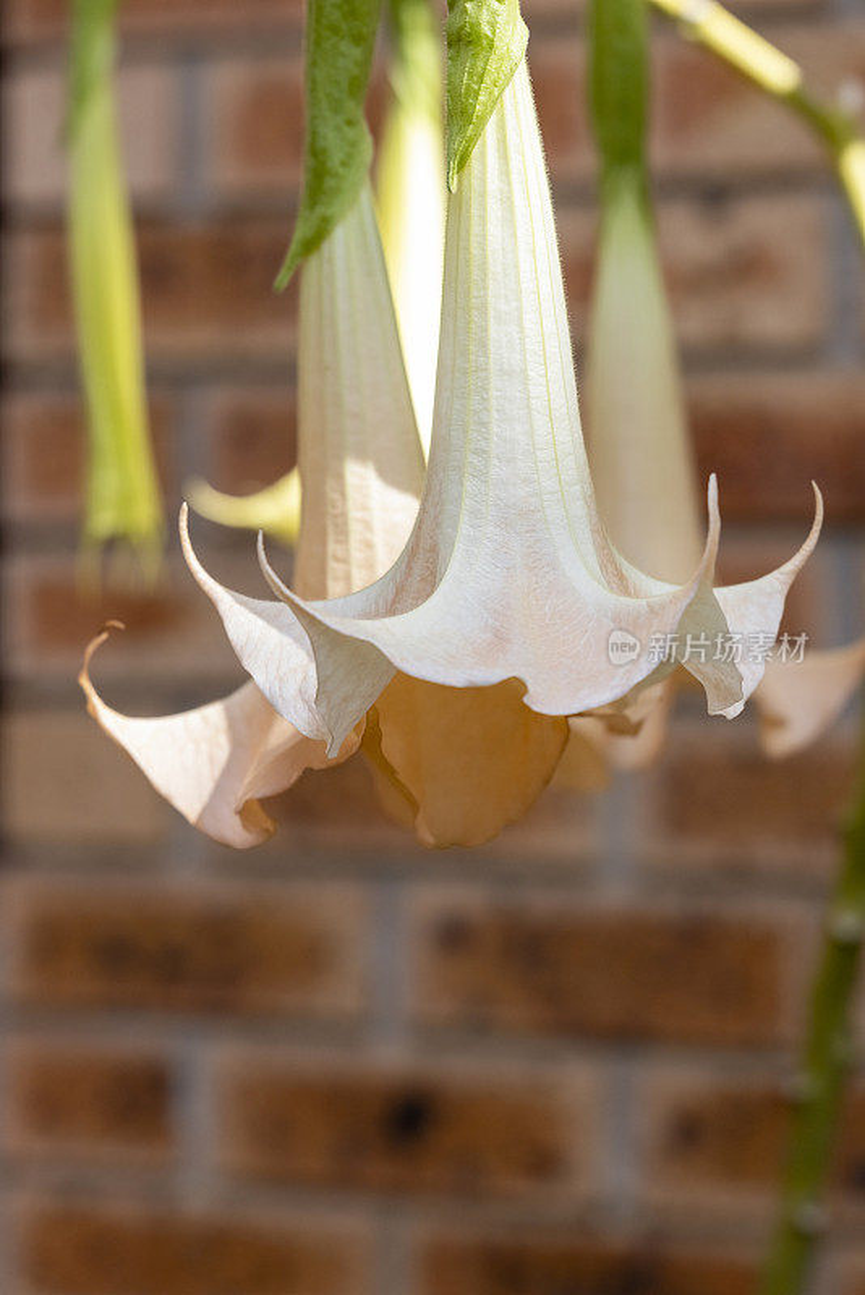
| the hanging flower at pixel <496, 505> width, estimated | 175 millimeters |
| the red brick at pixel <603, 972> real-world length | 218 millimeters |
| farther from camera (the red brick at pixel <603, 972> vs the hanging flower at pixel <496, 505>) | The red brick |
